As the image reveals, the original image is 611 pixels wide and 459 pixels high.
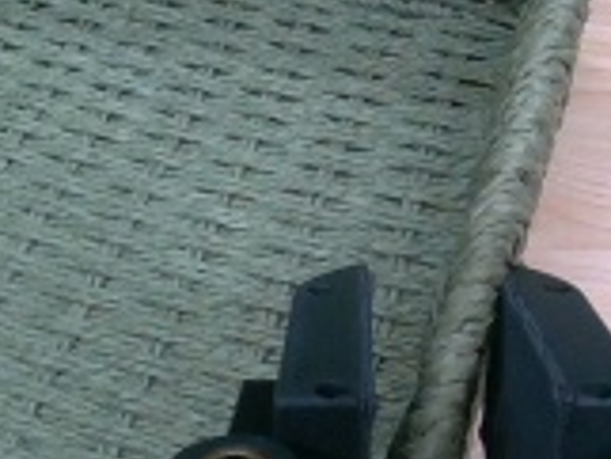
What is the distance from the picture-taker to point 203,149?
26.1cm

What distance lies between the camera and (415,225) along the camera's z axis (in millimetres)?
234

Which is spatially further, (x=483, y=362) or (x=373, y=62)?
(x=373, y=62)

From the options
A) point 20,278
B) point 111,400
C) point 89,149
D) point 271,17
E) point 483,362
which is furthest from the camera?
point 271,17

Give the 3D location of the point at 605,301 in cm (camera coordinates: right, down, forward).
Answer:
(8.3, 2.0, 22.3)

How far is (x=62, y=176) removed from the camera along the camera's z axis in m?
0.260

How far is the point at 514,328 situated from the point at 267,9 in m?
0.223

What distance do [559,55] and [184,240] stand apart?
12.9cm

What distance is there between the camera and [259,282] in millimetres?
231

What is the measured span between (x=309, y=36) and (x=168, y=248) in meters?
0.093

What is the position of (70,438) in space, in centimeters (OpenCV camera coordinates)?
(-6.0, 5.4, 21.0)

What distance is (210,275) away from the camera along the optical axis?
23.4 cm

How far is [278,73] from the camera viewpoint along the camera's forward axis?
277 mm

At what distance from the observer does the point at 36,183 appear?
0.260 m

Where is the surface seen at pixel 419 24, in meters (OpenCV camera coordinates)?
(0.039, -0.068, 0.283)

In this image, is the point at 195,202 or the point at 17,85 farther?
the point at 17,85

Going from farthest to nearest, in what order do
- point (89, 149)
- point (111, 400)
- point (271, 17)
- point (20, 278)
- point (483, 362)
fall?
point (271, 17) → point (89, 149) → point (20, 278) → point (111, 400) → point (483, 362)

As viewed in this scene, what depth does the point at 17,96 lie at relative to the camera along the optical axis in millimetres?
282

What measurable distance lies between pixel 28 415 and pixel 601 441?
17.4cm

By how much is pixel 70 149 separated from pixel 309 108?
7.7 cm

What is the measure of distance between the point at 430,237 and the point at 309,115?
6.1cm

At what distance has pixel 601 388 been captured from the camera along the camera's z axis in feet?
0.255

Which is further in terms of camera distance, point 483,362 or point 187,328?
point 187,328
